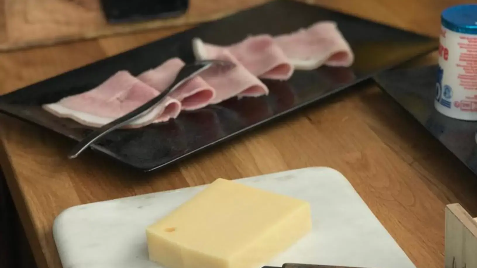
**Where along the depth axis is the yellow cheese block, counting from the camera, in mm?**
1073 millimeters

